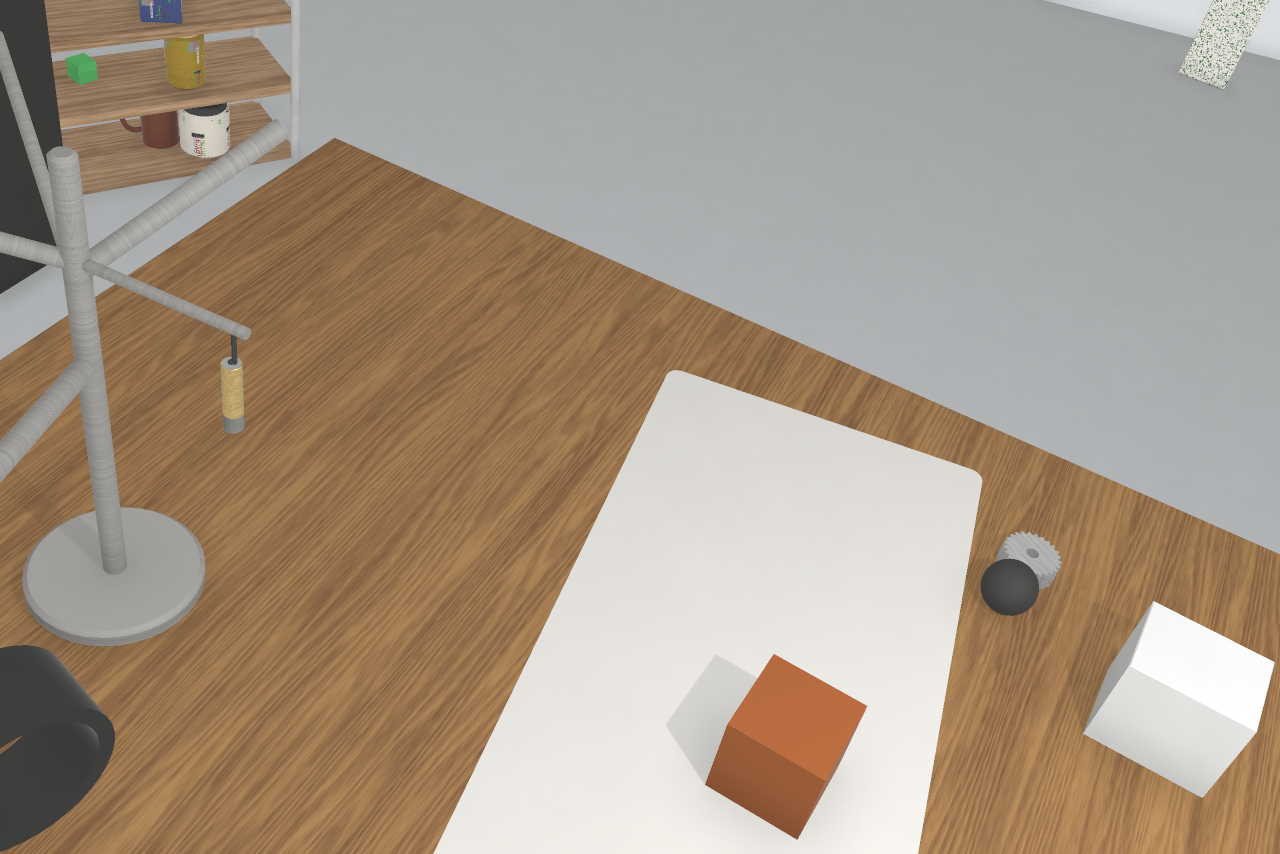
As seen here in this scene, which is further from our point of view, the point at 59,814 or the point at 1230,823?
the point at 1230,823

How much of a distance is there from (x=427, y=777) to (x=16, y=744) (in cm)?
22.0

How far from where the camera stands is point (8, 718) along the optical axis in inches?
24.86

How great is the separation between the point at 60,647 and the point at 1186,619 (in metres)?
0.703

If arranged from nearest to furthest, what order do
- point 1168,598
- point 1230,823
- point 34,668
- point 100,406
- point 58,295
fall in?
point 34,668 < point 100,406 < point 1230,823 < point 1168,598 < point 58,295

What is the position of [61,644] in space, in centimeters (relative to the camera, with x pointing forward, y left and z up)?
(80.8, 34.4, -12.9)

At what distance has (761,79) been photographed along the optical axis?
316.6cm

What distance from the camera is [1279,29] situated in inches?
147.01

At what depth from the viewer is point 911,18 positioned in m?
3.562

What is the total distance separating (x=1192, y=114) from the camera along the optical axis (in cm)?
343.2

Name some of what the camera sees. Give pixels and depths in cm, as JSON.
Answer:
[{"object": "cube", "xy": [784, 745], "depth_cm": 76.9}, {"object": "battery", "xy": [232, 395], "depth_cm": 68.5}]

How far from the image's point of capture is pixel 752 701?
0.787 m

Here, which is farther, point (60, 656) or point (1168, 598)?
point (1168, 598)

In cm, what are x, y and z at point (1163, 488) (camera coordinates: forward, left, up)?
(232.6, -89.7, -10.5)

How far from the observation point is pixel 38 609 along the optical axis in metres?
0.808

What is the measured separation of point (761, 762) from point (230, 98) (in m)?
2.008

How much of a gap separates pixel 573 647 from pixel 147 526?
28.3 centimetres

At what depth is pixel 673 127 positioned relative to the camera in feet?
9.622
